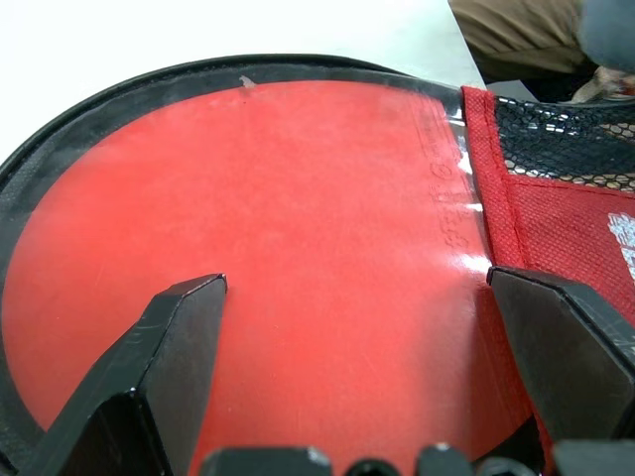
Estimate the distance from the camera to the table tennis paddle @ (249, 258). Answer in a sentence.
The camera's distance to the table tennis paddle @ (249, 258) comes out to 116 mm.
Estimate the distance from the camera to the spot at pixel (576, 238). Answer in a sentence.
The camera's distance to the spot at pixel (576, 238) comes out to 119 mm.
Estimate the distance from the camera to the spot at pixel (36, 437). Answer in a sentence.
The camera's distance to the spot at pixel (36, 437) comes out to 83 mm.
